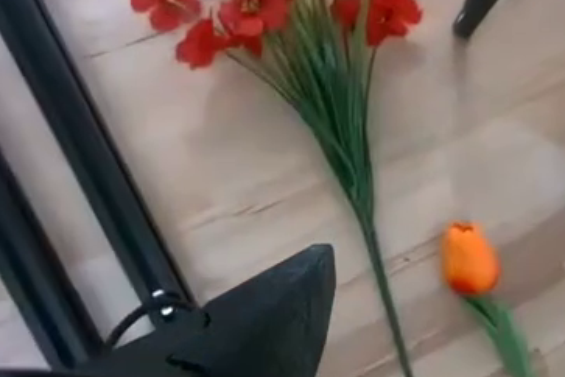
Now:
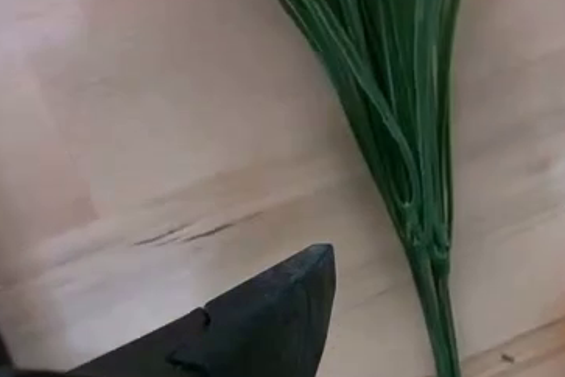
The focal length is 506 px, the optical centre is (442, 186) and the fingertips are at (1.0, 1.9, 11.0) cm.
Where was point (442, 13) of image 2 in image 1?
[361, 100]
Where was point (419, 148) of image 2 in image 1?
[355, 164]
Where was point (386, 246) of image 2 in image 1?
[345, 208]
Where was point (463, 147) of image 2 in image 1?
[378, 160]
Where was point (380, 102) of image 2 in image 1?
[338, 144]
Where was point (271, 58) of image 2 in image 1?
[286, 128]
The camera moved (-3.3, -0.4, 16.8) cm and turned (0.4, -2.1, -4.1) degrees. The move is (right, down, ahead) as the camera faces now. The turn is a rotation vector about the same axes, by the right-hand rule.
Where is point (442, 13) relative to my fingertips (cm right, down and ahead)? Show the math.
Match in image 1: (361, 100)
Lens distortion: small
Corrected for the turn = (361, 100) rotated by (-0.4, 2.1, 4.1) degrees = (386, 99)
Disparity in y = 99 - 13 = 86 px
Pixels from centre = 99 - 186 = -87 px
Depth = (focal length * move down - pixels from centre * move ahead) / disparity = (506 * (-0.4) - (-87) * 16.8) / 86 = (-202.4 - (-1461.6)) / 86 = 1259.2 / 86 = 14.6 cm
Right of the camera = (x - centre x) * depth / focal length = (442 - 442) * 14.6 / 506 = 0.0 cm
Down from the camera = (y - centre y) * depth / focal length = (13 - 186) * 14.6 / 506 = -5.0 cm
Offset = (right, down, depth) - fingertips = (0.0, -5.0, 14.6) - (1.0, 1.9, 11.0) = (-1.0, -6.9, 3.6) cm
Would the fingertips close on that exact spot? no
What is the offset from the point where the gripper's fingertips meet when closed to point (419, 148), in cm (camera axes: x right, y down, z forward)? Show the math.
Match in image 1: (355, 164)
Lens distortion: small
Corrected for the turn = (355, 164) rotated by (-0.4, 2.1, 4.1) degrees = (376, 162)
Disparity in x = 376 - 419 = -43 px
Pixels from centre = 376 - 442 = -66 px
Depth = (focal length * move right - pixels from centre * move ahead) / disparity = (506 * (-3.3) - (-66) * 16.8) / (-43) = (-1669.8 - (-1108.8)) / (-43) = -561 / (-43) = 13.0 cm
Right of the camera = (x - centre x) * depth / focal length = (419 - 442) * 13.0 / 506 = -0.6 cm
Down from the camera = (y - centre y) * depth / focal length = (148 - 186) * 13.0 / 506 = -1.0 cm
Offset = (right, down, depth) - fingertips = (-0.6, -1.0, 13.0) - (1.0, 1.9, 11.0) = (-1.6, -2.9, 2.0) cm
Would the fingertips close on that exact spot? no
